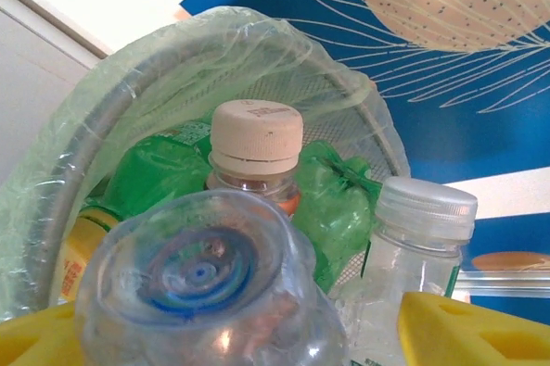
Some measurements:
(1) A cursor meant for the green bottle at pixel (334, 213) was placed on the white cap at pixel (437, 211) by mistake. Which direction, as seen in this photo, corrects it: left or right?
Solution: Left
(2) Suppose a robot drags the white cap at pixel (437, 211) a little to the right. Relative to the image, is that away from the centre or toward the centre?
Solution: Away from the centre
